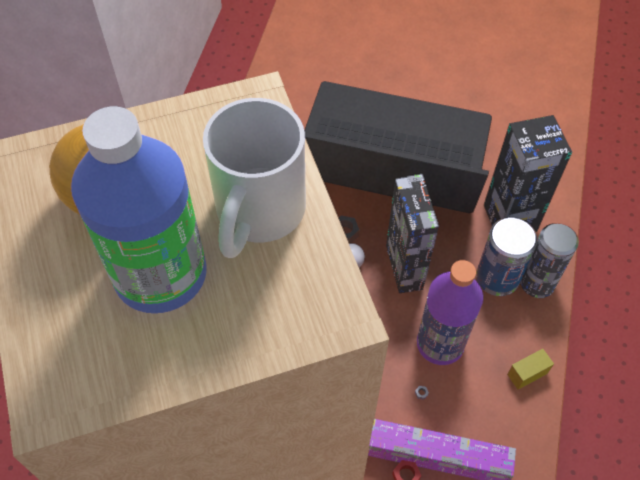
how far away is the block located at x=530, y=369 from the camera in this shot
110.3 centimeters, roughly.

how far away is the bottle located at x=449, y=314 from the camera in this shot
101.6 centimeters, roughly.

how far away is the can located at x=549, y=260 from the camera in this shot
110.5 centimeters, roughly.

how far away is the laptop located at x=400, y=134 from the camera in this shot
134.6 centimeters, roughly.

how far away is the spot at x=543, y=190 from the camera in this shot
115.6 centimeters, roughly.

